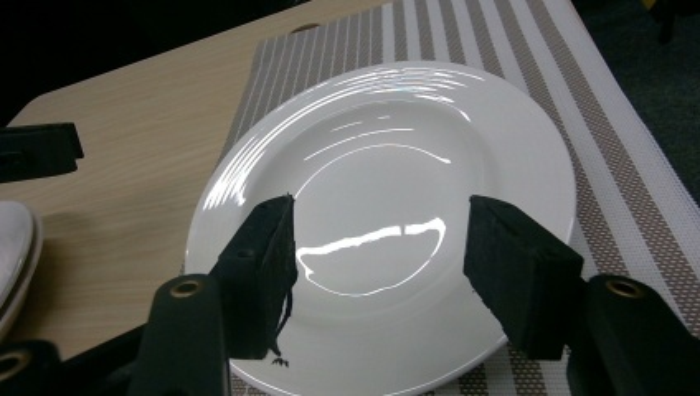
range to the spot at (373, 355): 150 mm
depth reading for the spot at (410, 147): 237 mm
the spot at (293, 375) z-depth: 151 mm
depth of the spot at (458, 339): 140 mm
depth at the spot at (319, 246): 220 mm
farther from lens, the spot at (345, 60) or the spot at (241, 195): the spot at (345, 60)
